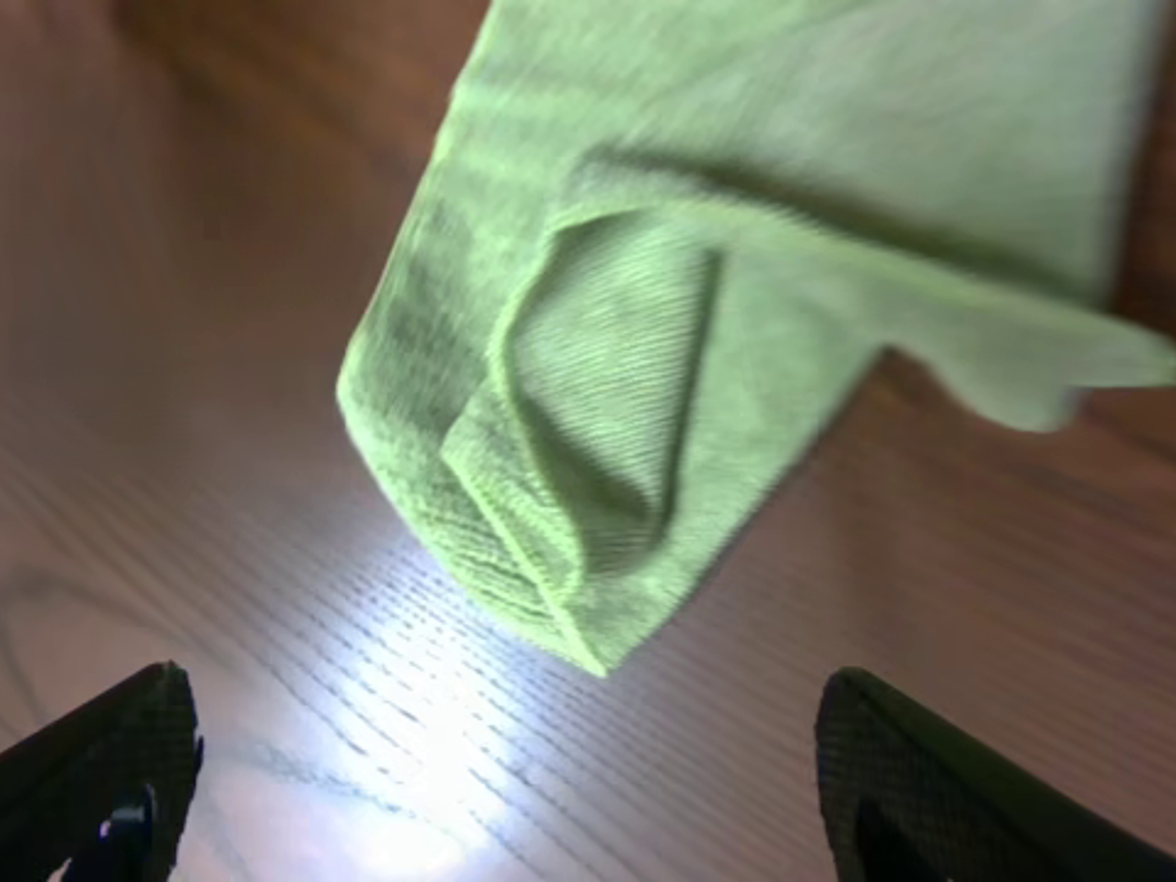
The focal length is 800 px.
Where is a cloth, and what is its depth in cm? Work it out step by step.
Pixel: (758, 187)
Edges: (356, 336), (1157, 336)
Apparent span = 1157 − 356 = 801 px
True span ≈ 20.6 cm
Depth = focal length × true span / apparent span = 800 × 20.6 / 801 = 20.6 cm
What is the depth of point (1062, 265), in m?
0.20
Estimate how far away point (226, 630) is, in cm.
28.1
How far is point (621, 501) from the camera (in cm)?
21.6
